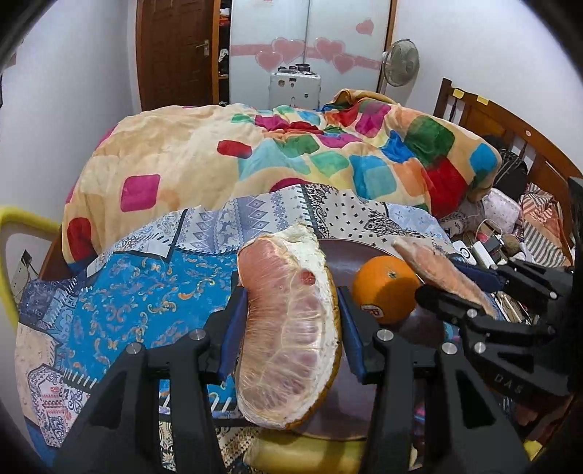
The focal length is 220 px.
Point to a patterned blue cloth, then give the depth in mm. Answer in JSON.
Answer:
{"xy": [146, 284], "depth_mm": 206}

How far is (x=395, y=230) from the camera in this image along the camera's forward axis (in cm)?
31.3

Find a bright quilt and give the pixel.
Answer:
(292,153)

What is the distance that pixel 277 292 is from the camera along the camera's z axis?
0.110 metres

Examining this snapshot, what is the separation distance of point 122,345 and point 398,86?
6.554ft

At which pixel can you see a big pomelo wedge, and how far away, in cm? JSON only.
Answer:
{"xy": [288, 328], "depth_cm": 10.0}

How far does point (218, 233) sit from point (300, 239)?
0.238 m

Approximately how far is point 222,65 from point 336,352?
1984 millimetres

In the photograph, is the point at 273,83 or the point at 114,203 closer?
the point at 114,203

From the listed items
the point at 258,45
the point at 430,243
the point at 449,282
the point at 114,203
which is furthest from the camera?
the point at 258,45

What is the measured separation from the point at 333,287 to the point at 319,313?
0.017m

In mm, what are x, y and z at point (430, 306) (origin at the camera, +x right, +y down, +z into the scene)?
(93, 48, 126)

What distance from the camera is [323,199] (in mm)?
357

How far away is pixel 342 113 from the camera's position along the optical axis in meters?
0.870

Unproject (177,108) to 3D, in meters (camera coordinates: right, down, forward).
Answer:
(-0.433, -0.480, 0.666)

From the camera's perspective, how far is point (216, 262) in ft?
1.025

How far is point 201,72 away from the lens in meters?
1.695

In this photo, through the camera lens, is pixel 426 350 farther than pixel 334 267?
No

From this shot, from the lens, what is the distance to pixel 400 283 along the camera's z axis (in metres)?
0.163

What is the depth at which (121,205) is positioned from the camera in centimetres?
34.8
